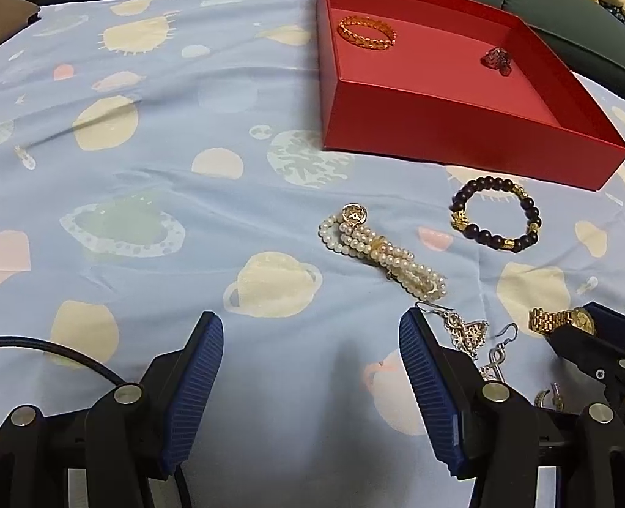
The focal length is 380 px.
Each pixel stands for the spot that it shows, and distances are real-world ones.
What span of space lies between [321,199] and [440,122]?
0.272ft

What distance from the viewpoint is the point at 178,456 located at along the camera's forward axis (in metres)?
0.072

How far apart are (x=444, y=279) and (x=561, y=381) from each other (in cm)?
8.8

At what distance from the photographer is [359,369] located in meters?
0.155

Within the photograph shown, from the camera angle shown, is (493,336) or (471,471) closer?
(471,471)

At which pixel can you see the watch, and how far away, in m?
(563, 319), 0.173 m

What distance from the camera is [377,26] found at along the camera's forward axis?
32.8 cm

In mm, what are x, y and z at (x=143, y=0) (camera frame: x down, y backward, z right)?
(-272, -314, -186)

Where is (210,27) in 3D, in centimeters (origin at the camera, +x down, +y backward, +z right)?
(-20.5, -29.3, -9.4)

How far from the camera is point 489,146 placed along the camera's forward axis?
21.5 cm

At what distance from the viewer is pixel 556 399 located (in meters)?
0.155

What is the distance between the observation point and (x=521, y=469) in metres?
0.055

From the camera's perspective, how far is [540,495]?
128 millimetres

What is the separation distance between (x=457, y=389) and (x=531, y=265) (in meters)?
0.150

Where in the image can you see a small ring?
(551, 396)

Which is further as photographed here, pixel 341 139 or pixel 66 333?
pixel 341 139

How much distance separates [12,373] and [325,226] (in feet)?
0.560

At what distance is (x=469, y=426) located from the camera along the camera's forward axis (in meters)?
0.072
